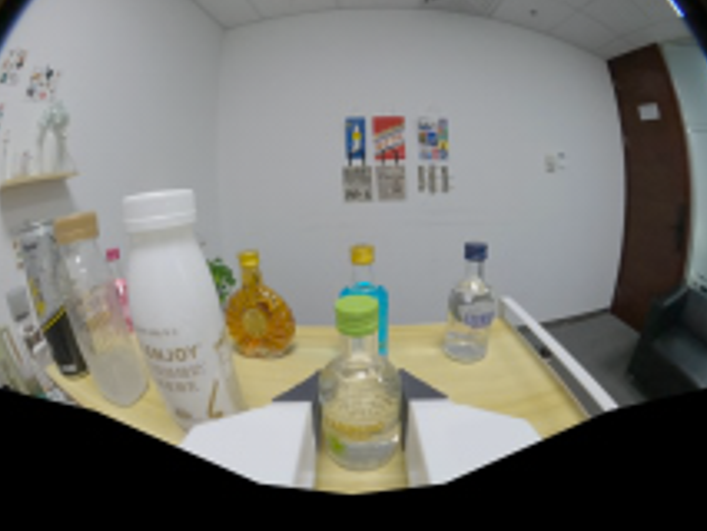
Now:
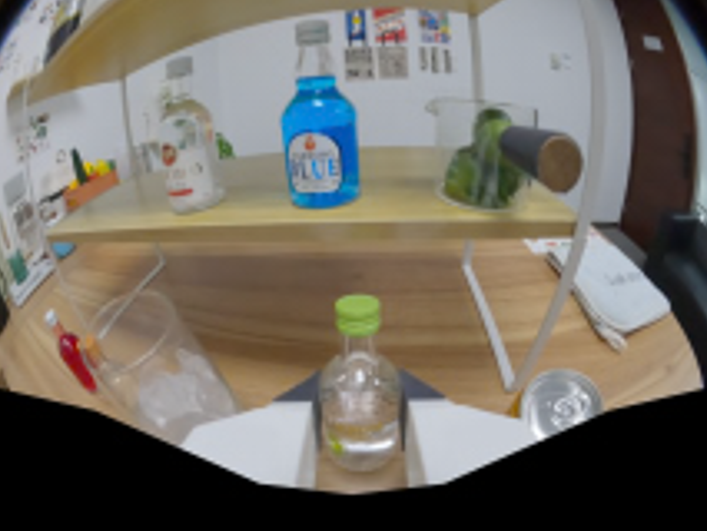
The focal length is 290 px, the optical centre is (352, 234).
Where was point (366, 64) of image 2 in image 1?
[365, 185]
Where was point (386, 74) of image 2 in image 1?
[384, 196]
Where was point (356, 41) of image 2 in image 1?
[356, 160]
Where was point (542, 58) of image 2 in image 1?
[538, 162]
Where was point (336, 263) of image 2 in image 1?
hidden
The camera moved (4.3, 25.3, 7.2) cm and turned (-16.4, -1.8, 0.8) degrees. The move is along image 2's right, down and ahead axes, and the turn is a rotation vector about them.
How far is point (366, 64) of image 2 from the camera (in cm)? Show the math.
In image 1: (365, 185)
Lens distortion: too large to triangulate
Depth by eye: about 163.3 cm
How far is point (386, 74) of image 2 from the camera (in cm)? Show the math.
In image 1: (384, 196)
Lens distortion: too large to triangulate
Depth by eye: about 165.3 cm
